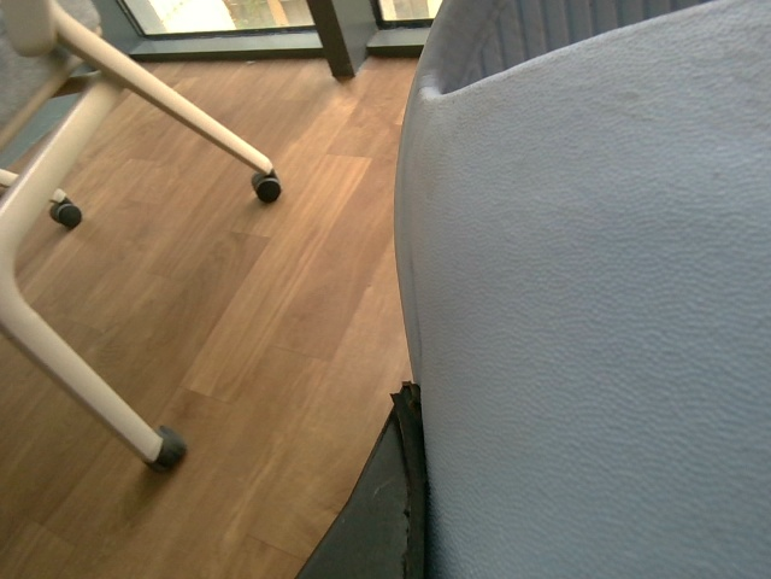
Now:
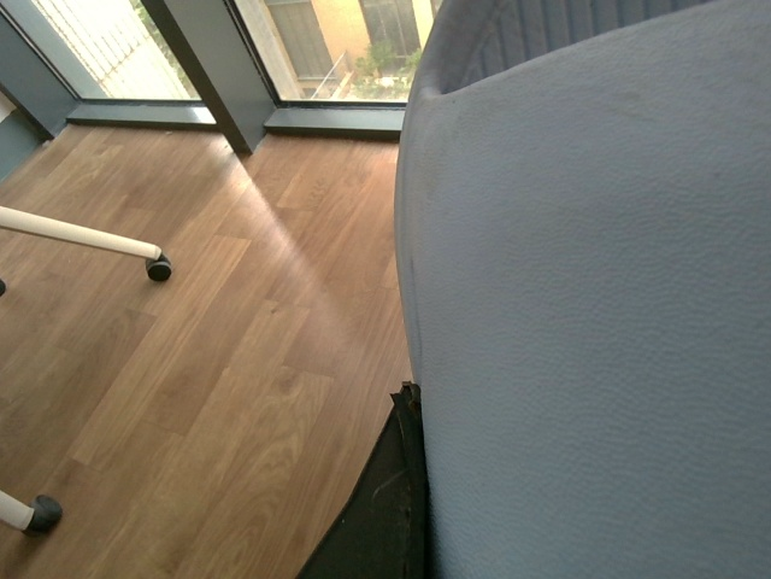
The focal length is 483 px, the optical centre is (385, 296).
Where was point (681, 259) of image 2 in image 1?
moved
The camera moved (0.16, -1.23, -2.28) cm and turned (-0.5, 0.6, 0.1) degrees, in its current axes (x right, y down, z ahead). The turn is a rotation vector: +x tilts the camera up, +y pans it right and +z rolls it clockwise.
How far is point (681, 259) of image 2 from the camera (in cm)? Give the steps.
In image 1: it moved, so can't triangulate
Depth ≈ 6.8 cm
